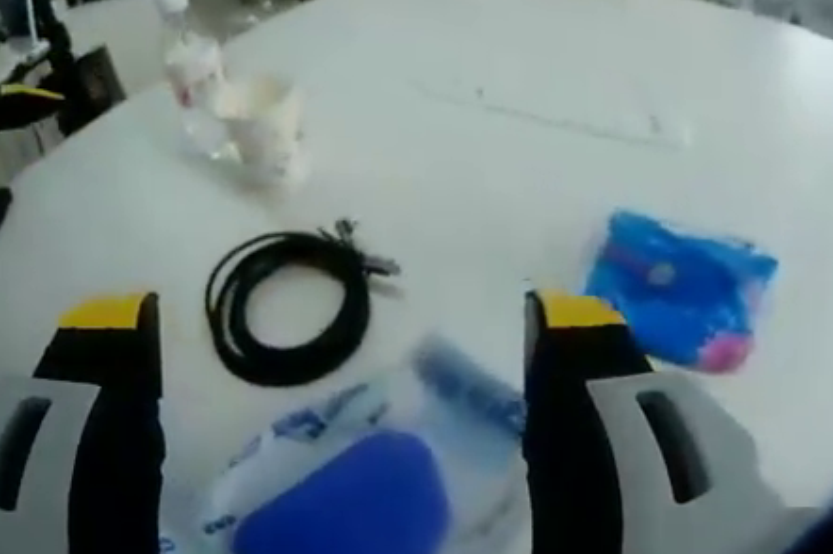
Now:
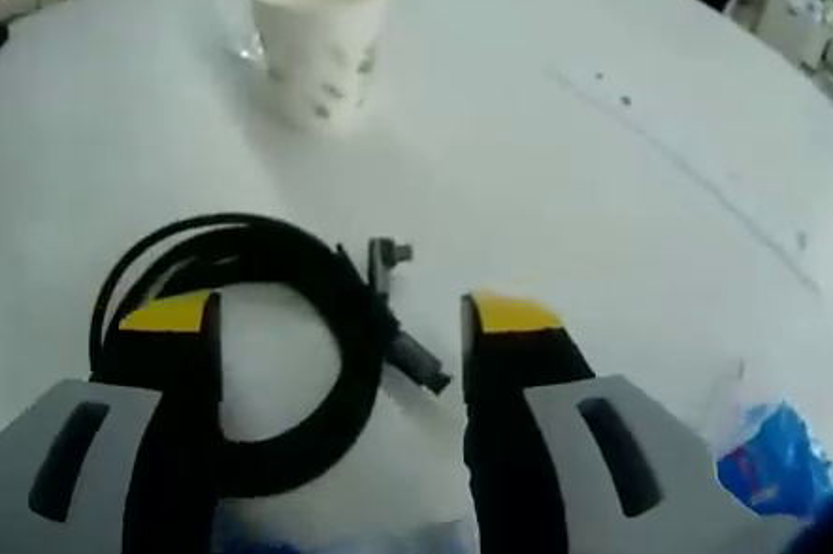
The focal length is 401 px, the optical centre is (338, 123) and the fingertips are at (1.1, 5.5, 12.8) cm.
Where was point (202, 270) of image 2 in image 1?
[247, 281]
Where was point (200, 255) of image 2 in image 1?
[242, 273]
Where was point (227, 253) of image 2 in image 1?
[259, 259]
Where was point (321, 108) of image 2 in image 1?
[279, 169]
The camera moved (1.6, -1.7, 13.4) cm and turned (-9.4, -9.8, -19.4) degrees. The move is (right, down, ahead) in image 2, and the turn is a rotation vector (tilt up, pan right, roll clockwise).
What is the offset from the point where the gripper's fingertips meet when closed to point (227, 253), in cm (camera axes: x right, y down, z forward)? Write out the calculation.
Match in image 1: (259, 259)
Lens distortion: small
Without the rotation = (259, 259) rotated by (9.4, 9.8, 19.4) degrees = (302, 167)
Disparity in y = 167 - 253 = -86 px
Pixels from centre = 167 - 123 = 44 px
Depth = (focal length * move down - pixels from centre * move ahead) / disparity = (401 * (-1.7) - 44 * 13.4) / (-86) = (-681.7 - 589.6) / (-86) = -1271.3 / (-86) = 14.8 cm
Right of the camera: about -4.4 cm
Down from the camera: about 5.1 cm
Offset = (right, down, depth) - fingertips = (-4.4, 5.1, 14.8) - (1.1, 5.5, 12.8) = (-5.5, -0.4, 2.0) cm
Between the fingers? no
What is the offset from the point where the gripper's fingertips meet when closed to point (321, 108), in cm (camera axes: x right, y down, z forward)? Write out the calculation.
Match in image 1: (279, 169)
Lens distortion: small
Without the rotation = (279, 169) rotated by (9.4, 9.8, 19.4) degrees = (346, 93)
Disparity in x = 346 - 321 = 25 px
Pixels from centre = 346 - 338 = 8 px
Depth = (focal length * move right - pixels from centre * move ahead) / disparity = (401 * 1.6 - 8 * 13.4) / 25 = (641.6 - 107.2) / 25 = 534.4 / 25 = 21.4 cm
Right of the camera = (x - centre x) * depth / focal length = (321 - 338) * 21.4 / 401 = -0.9 cm
Down from the camera = (y - centre y) * depth / focal length = (108 - 123) * 21.4 / 401 = -0.8 cm
Offset = (right, down, depth) - fingertips = (-0.9, -0.8, 21.4) - (1.1, 5.5, 12.8) = (-2.0, -6.3, 8.6) cm
Between the fingers? no
